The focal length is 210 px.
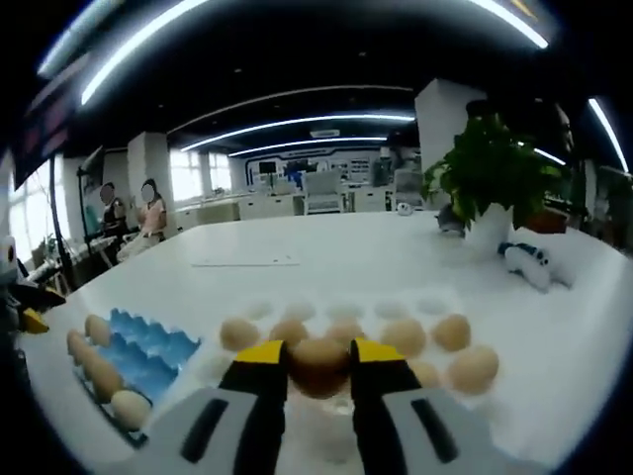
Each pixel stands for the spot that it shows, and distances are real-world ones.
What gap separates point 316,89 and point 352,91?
0.722m

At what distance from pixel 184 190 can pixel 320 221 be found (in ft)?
18.091

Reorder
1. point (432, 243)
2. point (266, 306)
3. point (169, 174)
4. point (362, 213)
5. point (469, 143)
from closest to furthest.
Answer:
1. point (266, 306)
2. point (469, 143)
3. point (432, 243)
4. point (362, 213)
5. point (169, 174)

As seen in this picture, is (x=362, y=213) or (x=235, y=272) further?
(x=362, y=213)

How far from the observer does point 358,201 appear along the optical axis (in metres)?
2.538

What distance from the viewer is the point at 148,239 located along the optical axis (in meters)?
1.615

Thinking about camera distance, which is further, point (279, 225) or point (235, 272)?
point (279, 225)

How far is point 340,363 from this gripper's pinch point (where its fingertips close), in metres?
0.033

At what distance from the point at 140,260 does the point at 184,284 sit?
40.3 cm

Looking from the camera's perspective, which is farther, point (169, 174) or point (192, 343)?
point (169, 174)

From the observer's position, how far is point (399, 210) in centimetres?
87.6

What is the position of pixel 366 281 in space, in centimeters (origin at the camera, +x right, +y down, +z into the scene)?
(8.2, 6.4, 34.8)

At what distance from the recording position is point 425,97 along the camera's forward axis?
249.6 centimetres

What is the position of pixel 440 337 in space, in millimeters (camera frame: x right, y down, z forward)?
(109, 84, 149)

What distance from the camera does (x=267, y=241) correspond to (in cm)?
62.8

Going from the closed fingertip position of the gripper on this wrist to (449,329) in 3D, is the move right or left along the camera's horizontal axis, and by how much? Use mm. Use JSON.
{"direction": "right", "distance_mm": 106}

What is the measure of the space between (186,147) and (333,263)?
240.09 inches

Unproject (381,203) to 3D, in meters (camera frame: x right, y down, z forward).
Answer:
(0.775, -0.512, 2.480)

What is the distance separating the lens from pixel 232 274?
41.7cm

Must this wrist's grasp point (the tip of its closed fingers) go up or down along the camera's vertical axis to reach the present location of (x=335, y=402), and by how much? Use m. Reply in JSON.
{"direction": "down", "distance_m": 0.058}

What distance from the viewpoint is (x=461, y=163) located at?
36.1 cm

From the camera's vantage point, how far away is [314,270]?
0.411 metres

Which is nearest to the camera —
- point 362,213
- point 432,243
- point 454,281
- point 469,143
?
point 454,281

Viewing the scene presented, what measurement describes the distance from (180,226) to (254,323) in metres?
3.571

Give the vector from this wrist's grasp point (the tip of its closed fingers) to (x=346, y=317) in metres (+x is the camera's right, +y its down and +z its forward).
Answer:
(0.019, 0.024, 0.087)

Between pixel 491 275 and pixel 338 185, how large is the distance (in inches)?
91.00

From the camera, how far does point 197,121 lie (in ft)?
10.812
